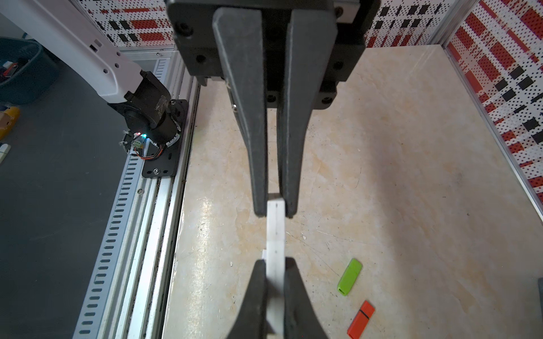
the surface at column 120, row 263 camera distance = 34.8 cm.
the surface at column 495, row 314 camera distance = 31.2 cm.
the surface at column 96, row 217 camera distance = 38.6 cm.
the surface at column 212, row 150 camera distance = 44.3 cm.
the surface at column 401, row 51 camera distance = 56.2 cm.
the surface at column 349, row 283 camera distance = 32.7 cm.
